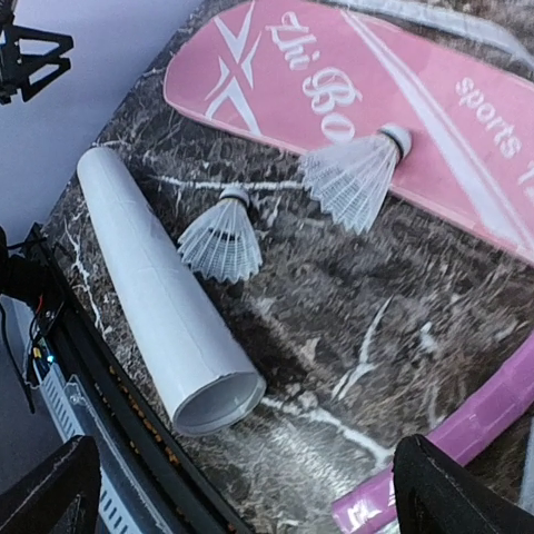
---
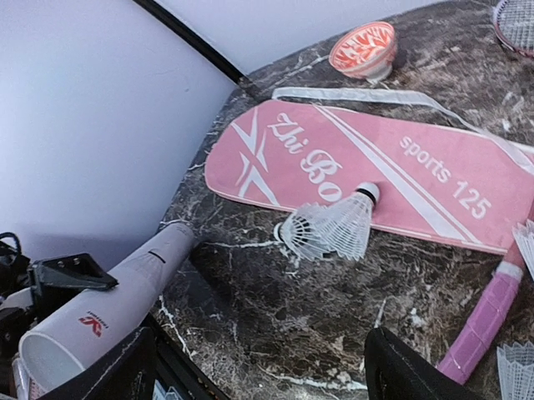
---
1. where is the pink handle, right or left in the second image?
right
